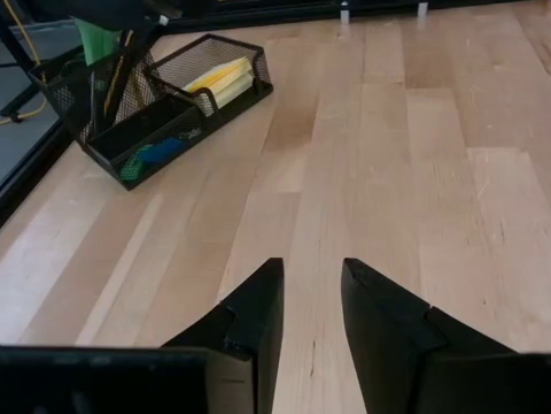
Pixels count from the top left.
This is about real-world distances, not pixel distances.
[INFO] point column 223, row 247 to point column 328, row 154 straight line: 0.13 meters.
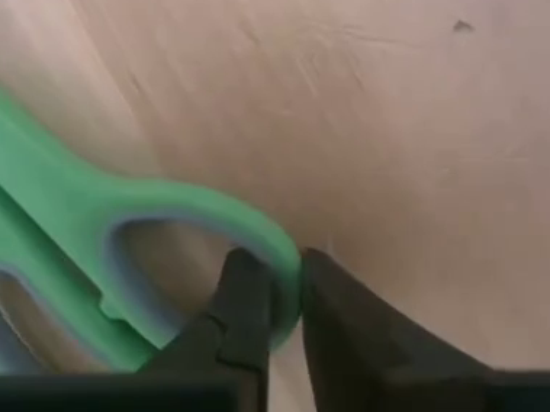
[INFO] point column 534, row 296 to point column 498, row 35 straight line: 0.05 meters.
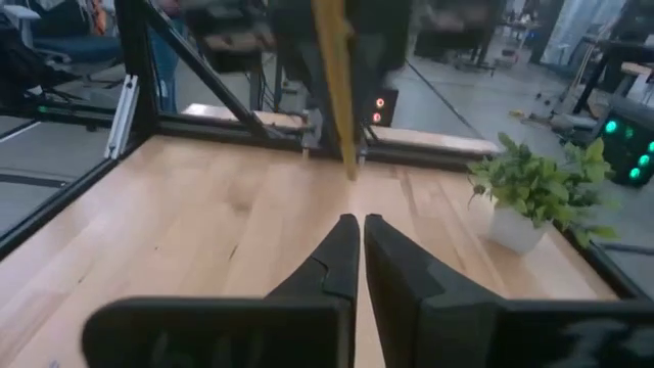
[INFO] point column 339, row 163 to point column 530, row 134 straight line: 3.72 meters.
